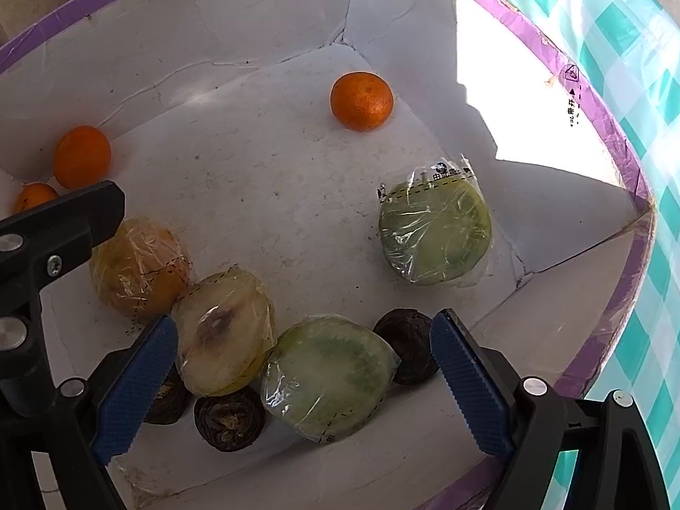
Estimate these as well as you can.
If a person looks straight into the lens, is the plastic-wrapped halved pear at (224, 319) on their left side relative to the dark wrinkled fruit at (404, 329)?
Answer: No.
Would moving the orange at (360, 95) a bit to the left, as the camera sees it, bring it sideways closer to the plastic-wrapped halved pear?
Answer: Yes.
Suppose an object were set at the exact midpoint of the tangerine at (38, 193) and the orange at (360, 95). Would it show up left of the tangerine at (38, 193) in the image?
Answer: No.
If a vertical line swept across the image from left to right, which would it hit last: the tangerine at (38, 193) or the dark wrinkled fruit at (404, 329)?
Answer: The dark wrinkled fruit.
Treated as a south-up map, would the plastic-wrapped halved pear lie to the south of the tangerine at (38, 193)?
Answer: No.
